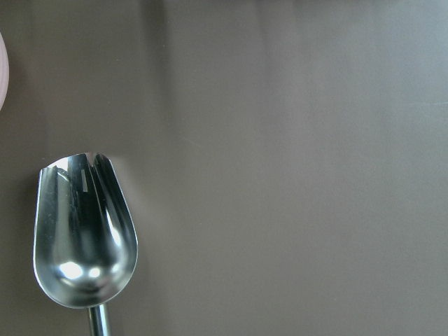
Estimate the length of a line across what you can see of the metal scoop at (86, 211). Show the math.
True size ≈ 14.5 cm
Opposite edges: (82, 308), (90, 154)
Size in the image = √((90 − 82)² + (308 − 154)²) = 154 px
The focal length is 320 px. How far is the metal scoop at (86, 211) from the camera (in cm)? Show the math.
Distance = focal length × true size ÷ size in the image = 320 × 14.5 ÷ 154 = 30.1 cm
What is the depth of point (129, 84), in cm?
33.7
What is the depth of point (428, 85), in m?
0.362
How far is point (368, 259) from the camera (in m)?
0.362
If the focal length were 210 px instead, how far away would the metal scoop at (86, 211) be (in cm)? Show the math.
Distance = focal length × true size ÷ size in the image = 210 × 14.5 ÷ 154 = 19.8 cm
